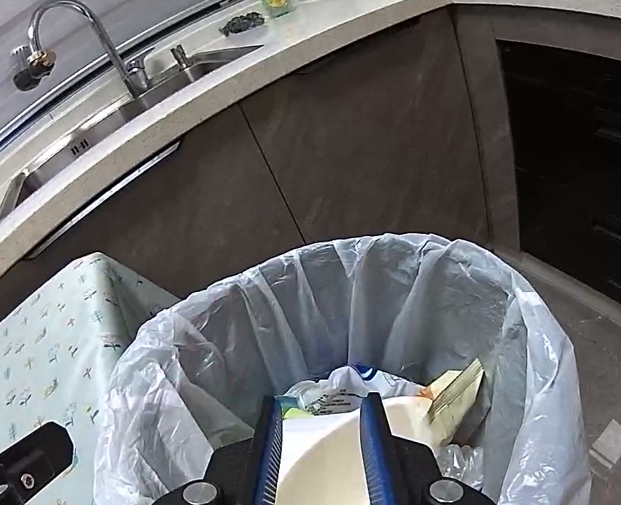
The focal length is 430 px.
What's the spatial distance between pixel (538,307) and pixel (264,370)? (in millimeters) Answer: 216 mm
How do pixel (570,39) and pixel (94,365) compare, which is closer to the camera? Answer: pixel (94,365)
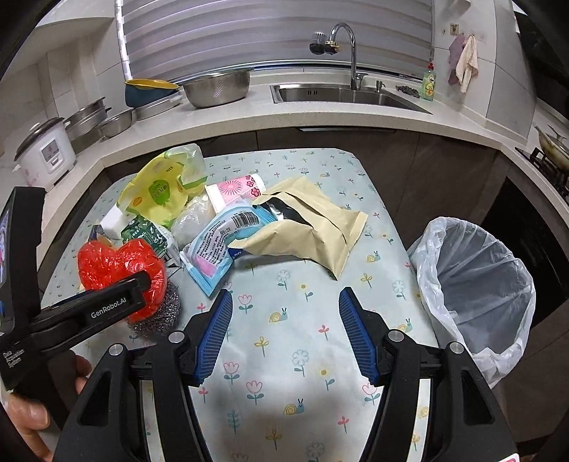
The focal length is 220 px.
What's the spatial distance between pixel (169,244) and pixel (429,189)? (in millimeters) Answer: 875 mm
How do pixel (285,389) and pixel (203,134) compare, which is closer to the camera? Answer: pixel (285,389)
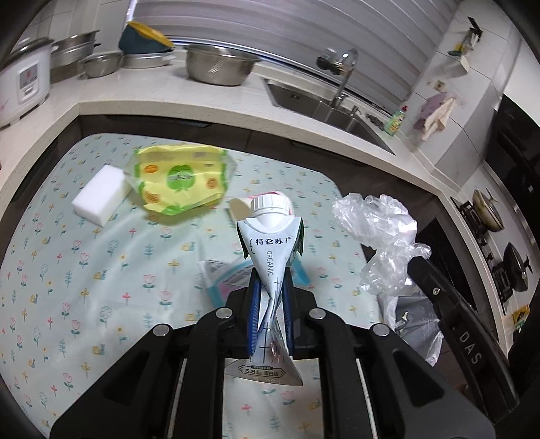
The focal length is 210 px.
What's the spatial distance between pixel (311,386) and pixel (276,230)? (in millimeters) Answer: 222 mm
How do pixel (383,268) and pixel (116,115) compare, which is closer to the camera? Answer: pixel (383,268)
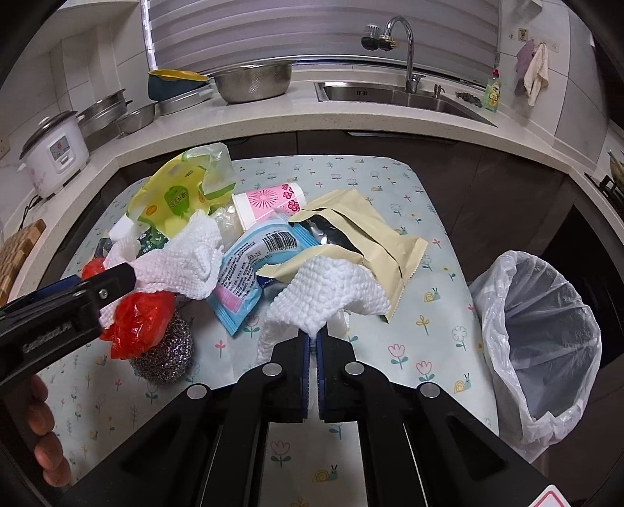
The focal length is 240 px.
What's the spatial distance between pixel (211,296) and pixel (460,222)? (in millimeters) Answer: 786 mm
How do pixel (426,251) and pixel (460,222) compare, which is closer to the camera? Answer: pixel (426,251)
